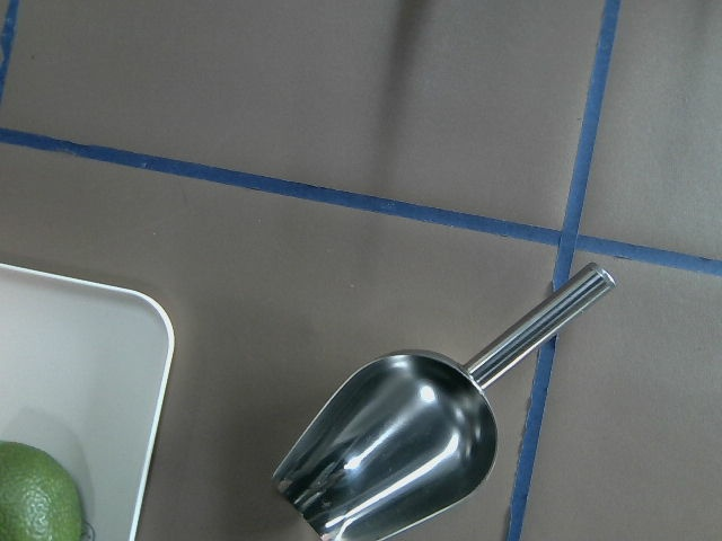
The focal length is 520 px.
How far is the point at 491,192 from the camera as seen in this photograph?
0.347 meters

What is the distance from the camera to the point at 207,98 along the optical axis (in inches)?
14.02

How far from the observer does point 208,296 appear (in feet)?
1.157

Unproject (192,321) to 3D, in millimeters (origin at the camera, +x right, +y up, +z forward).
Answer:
(-115, -36, 352)

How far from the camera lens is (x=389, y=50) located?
0.352 meters

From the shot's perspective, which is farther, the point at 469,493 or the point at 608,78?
the point at 608,78

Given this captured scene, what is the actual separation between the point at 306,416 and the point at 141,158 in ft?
0.684

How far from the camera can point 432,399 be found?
316mm

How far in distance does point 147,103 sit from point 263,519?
0.293 meters

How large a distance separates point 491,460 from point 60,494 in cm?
26.1

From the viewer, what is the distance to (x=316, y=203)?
352 millimetres

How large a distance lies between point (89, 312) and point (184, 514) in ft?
0.491

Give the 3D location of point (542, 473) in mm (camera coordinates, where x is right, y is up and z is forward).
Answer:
(118, -135, 342)

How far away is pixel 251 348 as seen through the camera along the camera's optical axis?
13.81 inches

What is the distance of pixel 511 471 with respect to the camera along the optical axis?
343mm

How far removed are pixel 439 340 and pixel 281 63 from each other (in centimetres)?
21.6

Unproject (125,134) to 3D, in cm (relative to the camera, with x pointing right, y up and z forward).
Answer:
(-16.2, 9.2, 35.8)

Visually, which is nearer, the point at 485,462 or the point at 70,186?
the point at 485,462

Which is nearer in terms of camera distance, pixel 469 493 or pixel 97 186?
pixel 469 493

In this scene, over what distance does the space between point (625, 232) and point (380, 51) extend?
20.3 centimetres

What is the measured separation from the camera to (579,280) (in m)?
0.289
